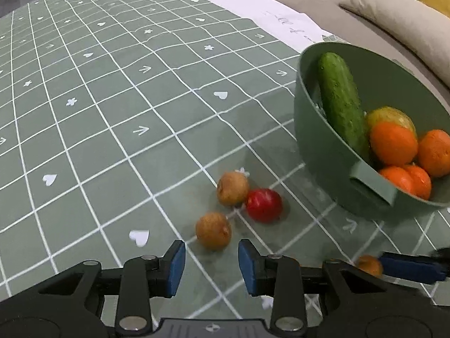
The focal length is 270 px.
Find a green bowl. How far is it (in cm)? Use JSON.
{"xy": [353, 185], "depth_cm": 14.3}
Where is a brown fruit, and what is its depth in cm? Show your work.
Location: (213, 230)
Edges: (213, 212), (213, 250)
Apparent size = 250 − 212 = 38 px
True size ≈ 2.6 cm
Distance = focal length × true size ÷ apparent size = 270 × 2.6 ÷ 38 = 18.5 cm
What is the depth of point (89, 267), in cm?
8.9
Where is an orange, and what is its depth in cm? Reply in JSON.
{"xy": [393, 143], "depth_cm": 17.4}
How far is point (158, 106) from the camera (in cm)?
26.6
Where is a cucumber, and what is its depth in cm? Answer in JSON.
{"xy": [340, 98], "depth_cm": 20.6}
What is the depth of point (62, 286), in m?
0.077
